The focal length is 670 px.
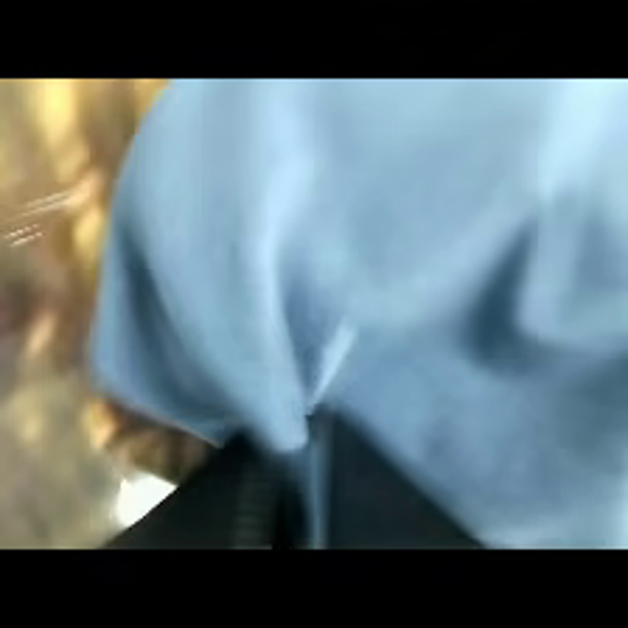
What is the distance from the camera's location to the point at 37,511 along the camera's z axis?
6.89 inches

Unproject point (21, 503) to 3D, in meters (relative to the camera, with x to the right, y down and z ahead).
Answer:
(-0.069, 0.046, 0.172)

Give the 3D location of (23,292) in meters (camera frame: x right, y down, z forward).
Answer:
(-0.061, -0.007, 0.152)

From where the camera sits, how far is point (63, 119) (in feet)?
0.466

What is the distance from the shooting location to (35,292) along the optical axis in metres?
0.153

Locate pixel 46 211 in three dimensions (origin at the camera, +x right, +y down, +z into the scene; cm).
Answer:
(-5.4, -2.5, 14.7)

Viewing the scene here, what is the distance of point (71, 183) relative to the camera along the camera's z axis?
148 millimetres

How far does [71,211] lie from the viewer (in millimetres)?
150

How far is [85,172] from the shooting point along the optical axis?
0.487 ft

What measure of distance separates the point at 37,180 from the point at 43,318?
3.2cm

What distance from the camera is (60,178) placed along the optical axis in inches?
5.75

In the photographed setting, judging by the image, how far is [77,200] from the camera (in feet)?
0.492

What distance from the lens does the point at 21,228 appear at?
146 mm
